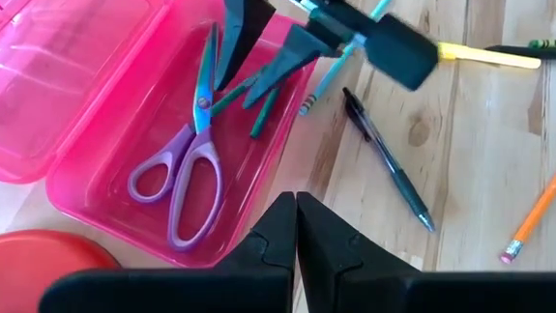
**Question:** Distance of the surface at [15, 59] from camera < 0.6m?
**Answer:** Yep.

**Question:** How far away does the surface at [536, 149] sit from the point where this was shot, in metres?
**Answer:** The depth is 0.298m.

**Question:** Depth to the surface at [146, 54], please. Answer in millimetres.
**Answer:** It's about 289mm away.

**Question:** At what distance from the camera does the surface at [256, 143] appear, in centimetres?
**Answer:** Close to 27.7cm.

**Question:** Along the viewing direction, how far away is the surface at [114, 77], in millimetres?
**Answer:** Its depth is about 266mm.

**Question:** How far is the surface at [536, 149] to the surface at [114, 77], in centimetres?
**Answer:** Roughly 39.1cm.

